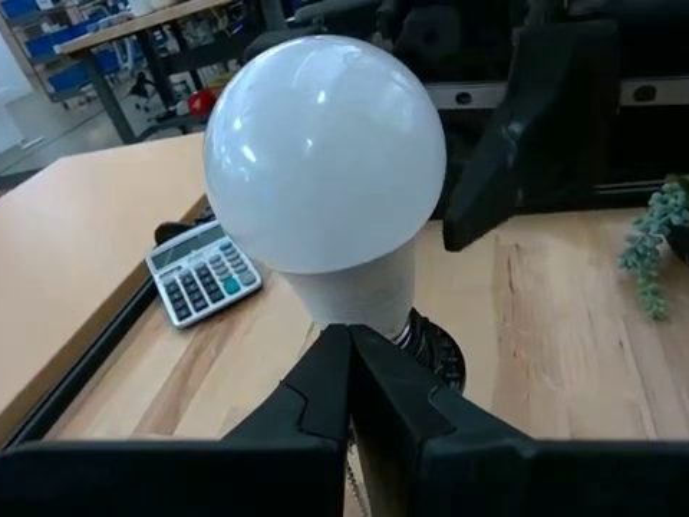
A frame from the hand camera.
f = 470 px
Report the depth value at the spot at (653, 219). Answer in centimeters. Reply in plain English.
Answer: Relative to the camera, the spot at (653, 219) sits at a depth of 43.2 cm.
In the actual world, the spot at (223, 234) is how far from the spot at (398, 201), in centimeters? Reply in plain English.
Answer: Straight-line distance, the spot at (223, 234) to the spot at (398, 201): 57.2 cm.
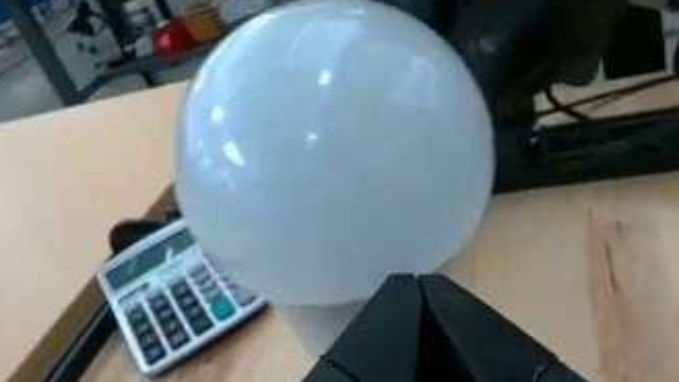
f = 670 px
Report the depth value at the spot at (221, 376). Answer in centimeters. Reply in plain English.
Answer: Relative to the camera, the spot at (221, 376) sits at a depth of 52.8 cm.
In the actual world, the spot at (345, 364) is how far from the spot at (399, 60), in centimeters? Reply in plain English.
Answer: Straight-line distance, the spot at (345, 364) to the spot at (399, 60): 6.7 cm.
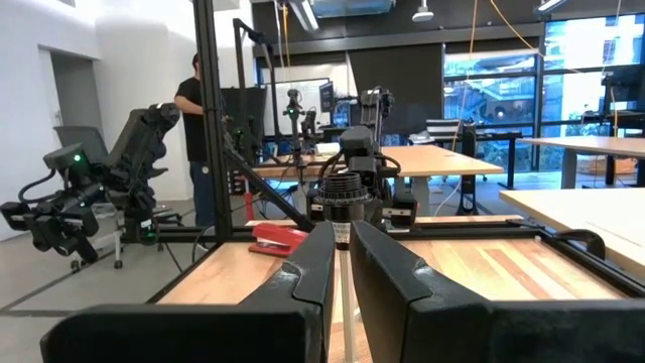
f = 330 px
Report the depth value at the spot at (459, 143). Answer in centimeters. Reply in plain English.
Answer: Relative to the camera, the spot at (459, 143) sits at a depth of 358.6 cm.
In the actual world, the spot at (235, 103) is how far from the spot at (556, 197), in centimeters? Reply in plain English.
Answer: Straight-line distance, the spot at (235, 103) to the spot at (556, 197): 313.3 cm.
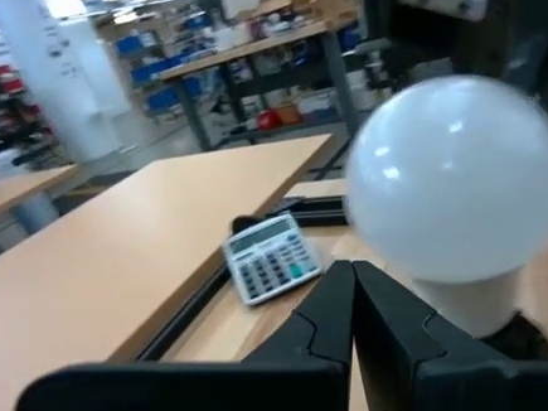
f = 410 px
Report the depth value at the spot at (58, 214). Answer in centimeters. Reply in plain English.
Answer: Relative to the camera, the spot at (58, 214) sits at a depth of 234.1 cm.
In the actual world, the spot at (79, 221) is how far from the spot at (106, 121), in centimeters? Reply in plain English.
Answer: Straight-line distance, the spot at (79, 221) to the spot at (106, 121): 478.1 cm.
